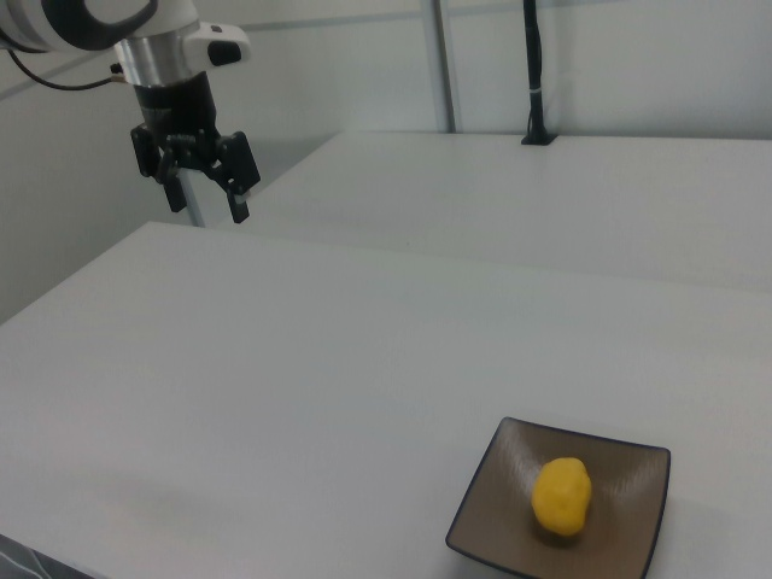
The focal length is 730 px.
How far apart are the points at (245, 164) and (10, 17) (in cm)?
25.5
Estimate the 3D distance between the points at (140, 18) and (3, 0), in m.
0.110
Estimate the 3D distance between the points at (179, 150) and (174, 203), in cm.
8.2
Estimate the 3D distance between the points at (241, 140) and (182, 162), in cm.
8.1
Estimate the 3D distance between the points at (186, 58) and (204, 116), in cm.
6.6
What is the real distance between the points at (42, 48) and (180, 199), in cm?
25.3
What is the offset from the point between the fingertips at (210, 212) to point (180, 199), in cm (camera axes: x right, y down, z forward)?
-3.9, -1.7, 1.3
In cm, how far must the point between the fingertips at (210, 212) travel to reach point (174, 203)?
4.6
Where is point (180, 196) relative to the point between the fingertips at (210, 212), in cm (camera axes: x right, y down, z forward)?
-3.9, -2.1, 1.2
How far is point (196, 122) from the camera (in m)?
0.765
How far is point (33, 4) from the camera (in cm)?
60.2
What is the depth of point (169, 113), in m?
0.751
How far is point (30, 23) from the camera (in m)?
0.617
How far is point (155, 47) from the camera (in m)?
0.706
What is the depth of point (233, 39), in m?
0.737
